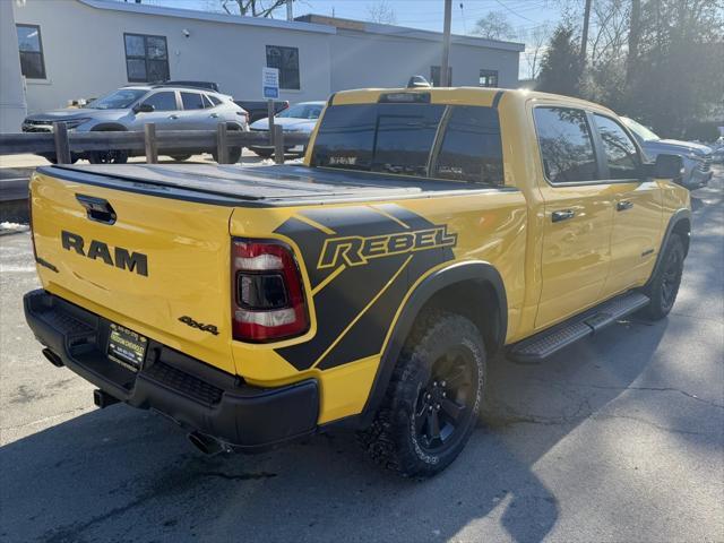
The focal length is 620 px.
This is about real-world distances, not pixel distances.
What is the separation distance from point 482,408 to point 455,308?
3.30ft

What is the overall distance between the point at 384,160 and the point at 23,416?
106 inches

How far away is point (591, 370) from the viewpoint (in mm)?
4645

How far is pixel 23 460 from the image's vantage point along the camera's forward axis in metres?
3.24

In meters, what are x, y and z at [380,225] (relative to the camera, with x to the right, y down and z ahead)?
(0.08, -0.19, 2.55)

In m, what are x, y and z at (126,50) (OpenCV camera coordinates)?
(-8.20, -7.69, 21.72)

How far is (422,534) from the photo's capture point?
2.75 meters

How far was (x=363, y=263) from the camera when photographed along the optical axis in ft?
8.12

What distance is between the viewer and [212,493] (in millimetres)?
3002

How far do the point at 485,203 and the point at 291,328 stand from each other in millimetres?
1332

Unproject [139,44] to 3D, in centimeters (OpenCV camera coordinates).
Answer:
(-784, -800, 2205)

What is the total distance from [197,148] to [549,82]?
20.1 metres

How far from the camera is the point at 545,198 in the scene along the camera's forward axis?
3564 millimetres

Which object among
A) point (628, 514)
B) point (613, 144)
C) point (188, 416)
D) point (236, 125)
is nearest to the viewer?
point (188, 416)

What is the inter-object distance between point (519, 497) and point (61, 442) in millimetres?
2456

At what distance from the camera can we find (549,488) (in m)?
3.14

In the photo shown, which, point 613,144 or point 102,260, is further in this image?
point 613,144

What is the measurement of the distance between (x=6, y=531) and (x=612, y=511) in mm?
2739

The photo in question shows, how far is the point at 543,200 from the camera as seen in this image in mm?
3535

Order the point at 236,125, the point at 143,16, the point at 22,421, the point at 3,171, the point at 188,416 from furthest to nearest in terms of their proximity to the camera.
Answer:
1. the point at 143,16
2. the point at 236,125
3. the point at 3,171
4. the point at 22,421
5. the point at 188,416

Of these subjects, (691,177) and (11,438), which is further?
(691,177)

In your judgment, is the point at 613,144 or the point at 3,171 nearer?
the point at 613,144

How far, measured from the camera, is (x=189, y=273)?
7.73ft
